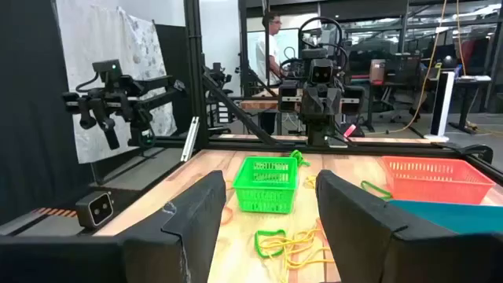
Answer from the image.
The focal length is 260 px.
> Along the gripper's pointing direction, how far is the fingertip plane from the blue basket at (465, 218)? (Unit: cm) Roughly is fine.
18 cm
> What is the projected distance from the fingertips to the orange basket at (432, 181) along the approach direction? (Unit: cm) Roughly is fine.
28 cm
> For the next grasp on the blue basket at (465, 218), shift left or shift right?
Right
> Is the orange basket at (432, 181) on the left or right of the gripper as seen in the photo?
Right
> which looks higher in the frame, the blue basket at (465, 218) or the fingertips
The fingertips
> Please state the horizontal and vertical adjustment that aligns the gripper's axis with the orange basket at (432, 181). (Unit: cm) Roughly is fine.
30 cm right, 16 cm down
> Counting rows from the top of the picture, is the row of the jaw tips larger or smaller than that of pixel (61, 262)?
Smaller
